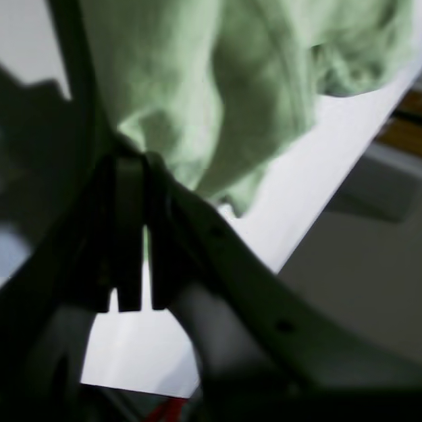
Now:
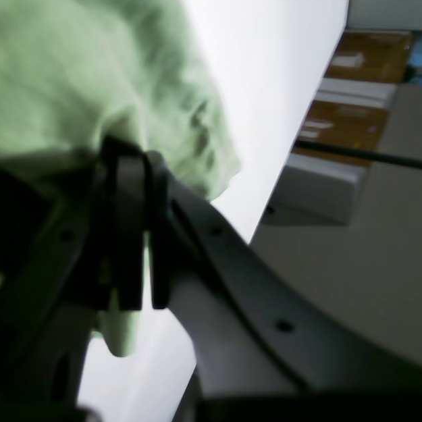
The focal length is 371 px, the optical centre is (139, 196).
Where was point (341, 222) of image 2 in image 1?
[397, 219]
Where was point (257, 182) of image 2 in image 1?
[366, 121]
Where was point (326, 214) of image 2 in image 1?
[382, 207]
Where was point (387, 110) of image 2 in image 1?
out of view
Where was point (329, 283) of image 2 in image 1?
[370, 276]
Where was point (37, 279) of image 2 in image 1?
on the gripper
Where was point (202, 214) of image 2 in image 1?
on the gripper
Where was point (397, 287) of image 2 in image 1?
out of view
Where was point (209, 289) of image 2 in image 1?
on the gripper
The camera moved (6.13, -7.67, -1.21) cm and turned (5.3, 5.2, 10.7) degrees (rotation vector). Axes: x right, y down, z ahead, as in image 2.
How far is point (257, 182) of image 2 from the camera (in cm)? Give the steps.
In image 1: (366, 121)
Lens distortion: small
Corrected for the turn = (366, 121) rotated by (-5.3, -5.2, -10.7) degrees = (305, 124)
Parallax in y = 124 - 182 = -58 px
Pixels from centre = 124 - 196 = -72 px
Depth = (focal length × move down - pixels from centre × move ahead) / parallax = (371 × (-7.67) - (-72) × (-1.21)) / (-58) = (-2845.57 - 87.12) / (-58) = -2932.69 / (-58) = 50.6 cm
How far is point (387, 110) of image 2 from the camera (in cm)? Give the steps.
In image 1: out of view, so can't triangulate
Estimated depth ≈ 209.3 cm
